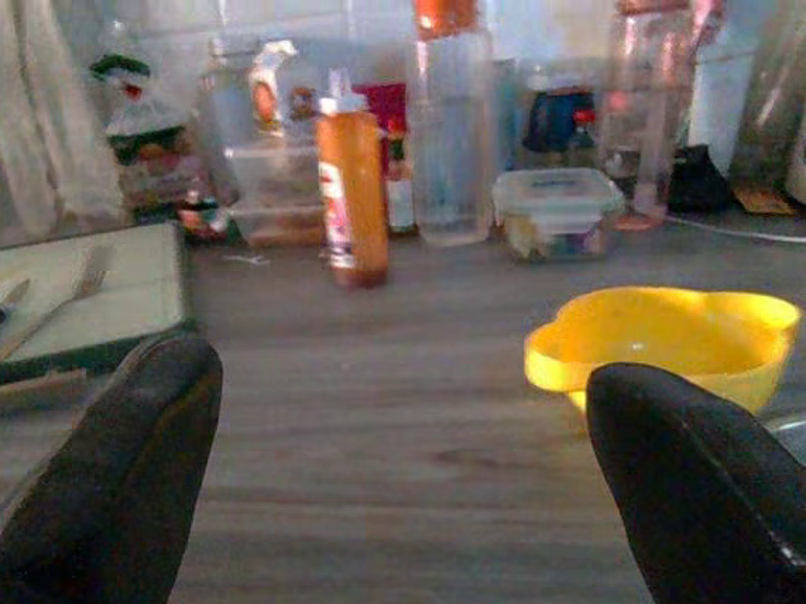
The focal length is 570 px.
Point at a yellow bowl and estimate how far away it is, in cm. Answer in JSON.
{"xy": [664, 339], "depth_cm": 31.6}
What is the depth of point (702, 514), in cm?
6.9
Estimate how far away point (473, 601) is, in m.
0.22
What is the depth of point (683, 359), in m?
0.31
